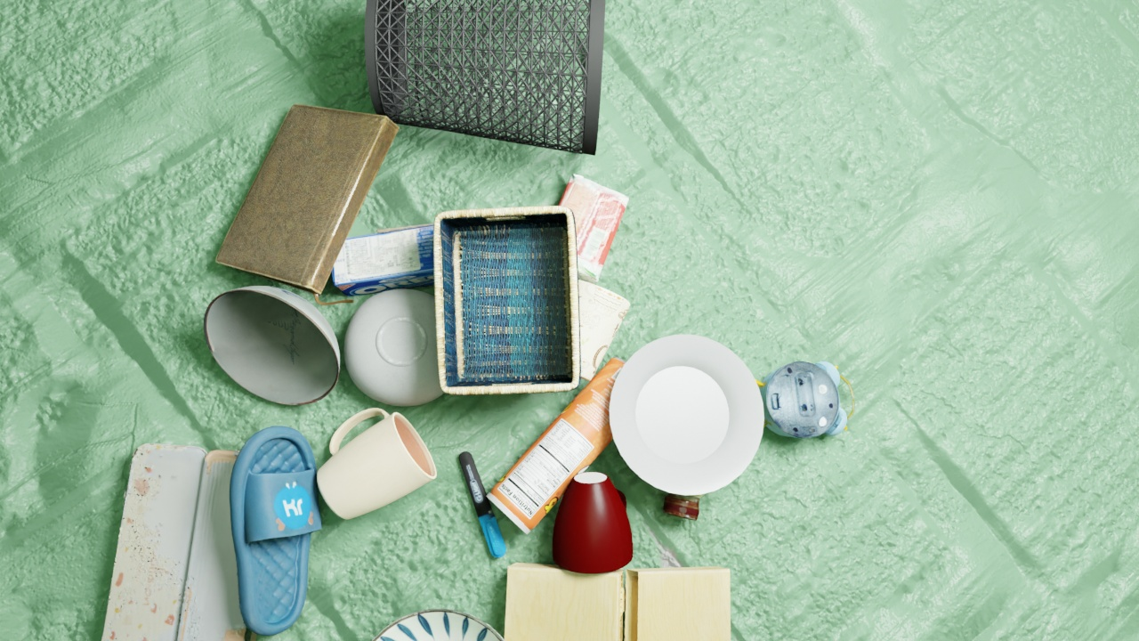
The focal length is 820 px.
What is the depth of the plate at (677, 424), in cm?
89.2
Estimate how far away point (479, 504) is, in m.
0.902
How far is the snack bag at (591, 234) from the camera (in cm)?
96.9
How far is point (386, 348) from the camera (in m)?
0.872
